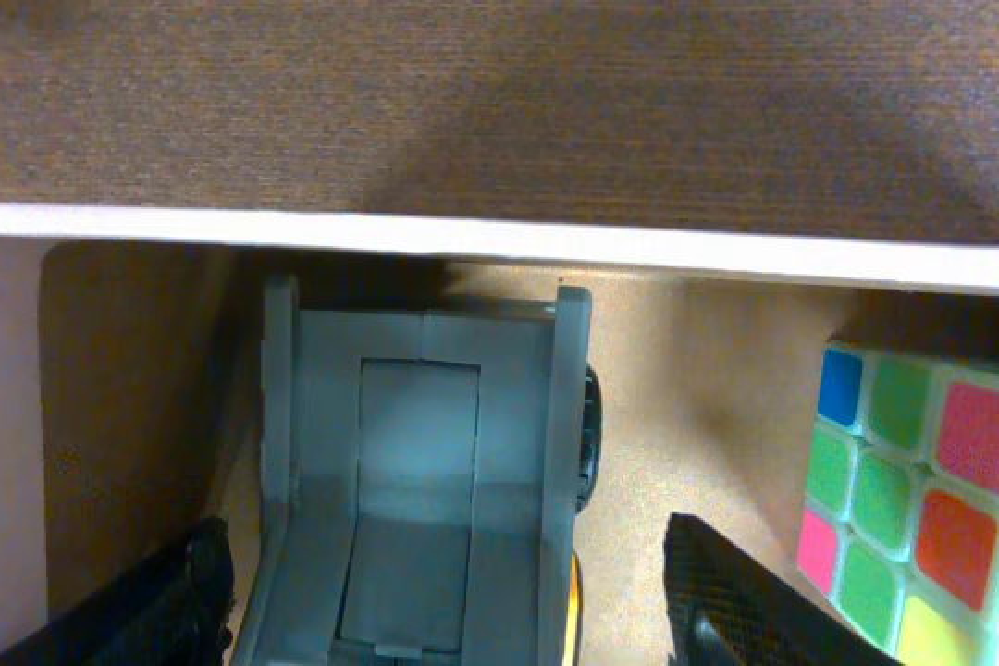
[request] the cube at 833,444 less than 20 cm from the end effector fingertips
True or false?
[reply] True.
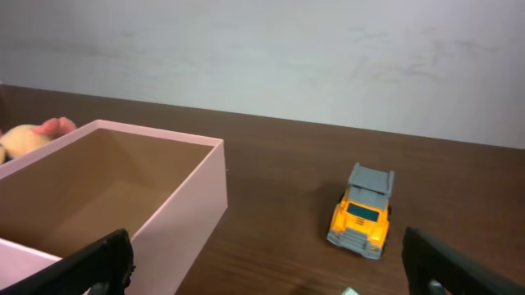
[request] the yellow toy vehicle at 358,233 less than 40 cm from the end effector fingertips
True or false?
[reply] True.
